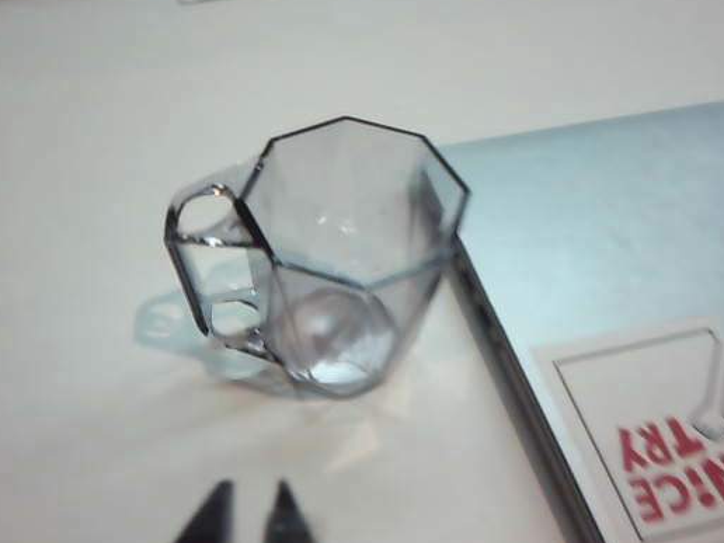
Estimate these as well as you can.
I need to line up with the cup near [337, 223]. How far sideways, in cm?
right: 1.8 cm
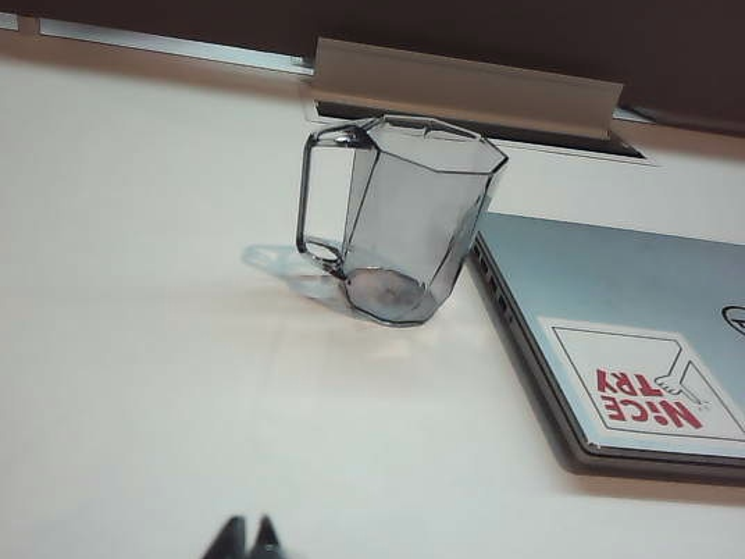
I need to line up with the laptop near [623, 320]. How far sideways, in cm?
right: 19.5 cm
